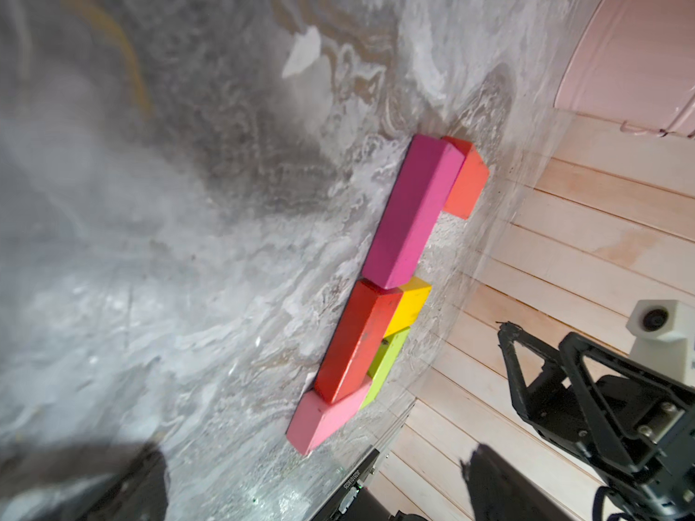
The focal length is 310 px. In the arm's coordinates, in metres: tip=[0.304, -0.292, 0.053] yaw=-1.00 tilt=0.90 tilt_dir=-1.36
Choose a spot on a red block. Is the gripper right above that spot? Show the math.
Red block: pixel (368, 313)
Going straight down, the gripper lands at: (241, 385)
Gap right in the image ~ 0.061 m
Gap up in the image ~ -0.005 m (measured parallel to the ground, though from here the point appears above the landing spot)
Image right, in the arm's axes = (cos(yaw), sin(yaw)) = (cos(-1.00), sin(-1.00)) = (0.540, -0.841)
Image up, in the arm's axes = (-sin(yaw), cos(yaw)) = (0.841, 0.540)
Move = gap right * image right + gap up * image up = 0.061 * (0.540, -0.841) + (-0.005) * (0.841, 0.540) = (0.029, -0.054) m
Target = tip + move = (0.304, -0.292) + (0.029, -0.054) = (0.333, -0.346) m
Distance to move = sqrt(0.029**2 + (-0.054)**2) = 0.061 m
Lined up (within 0.02 m)? 0.061 >= 0.02, so no
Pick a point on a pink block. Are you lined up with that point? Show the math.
Pink block: pixel (433, 163)
Going straight down, the gripper lands at: (241, 385)
Gap right in the image ~ 0.095 m
Gap up in the image ~ 0.051 m
Image right, in the arm's axes = (cos(yaw), sin(yaw)) = (cos(-1.00), sin(-1.00)) = (0.540, -0.841)
Image up, in the arm's axes = (-sin(yaw), cos(yaw)) = (0.841, 0.540)
Move = gap right * image right + gap up * image up = 0.095 * (0.540, -0.841) + 0.051 * (0.841, 0.540) = (0.094, -0.052) m
Target = tip + move = (0.304, -0.292) + (0.094, -0.052) = (0.398, -0.344) m
Distance to move = sqrt(0.094**2 + (-0.052)**2) = 0.107 m
Lined up (within 0.02 m)? 0.107 >= 0.02, so no
